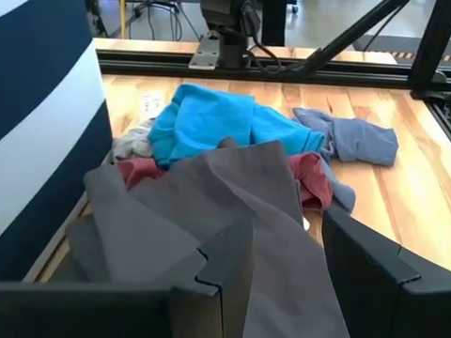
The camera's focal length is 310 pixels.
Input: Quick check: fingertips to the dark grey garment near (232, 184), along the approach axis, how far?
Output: Around 0.154 m
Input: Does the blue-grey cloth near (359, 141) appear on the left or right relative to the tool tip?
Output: Right
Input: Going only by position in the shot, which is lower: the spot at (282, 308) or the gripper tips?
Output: The spot at (282, 308)
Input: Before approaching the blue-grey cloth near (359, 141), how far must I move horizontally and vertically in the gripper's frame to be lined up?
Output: 0.125 m right, then 0.050 m down
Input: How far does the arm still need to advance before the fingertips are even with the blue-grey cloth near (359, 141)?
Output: Around 0.321 m
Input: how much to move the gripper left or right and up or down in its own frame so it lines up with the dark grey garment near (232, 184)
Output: 0.037 m left, then 0.048 m down
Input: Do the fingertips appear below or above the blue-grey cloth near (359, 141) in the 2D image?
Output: Below
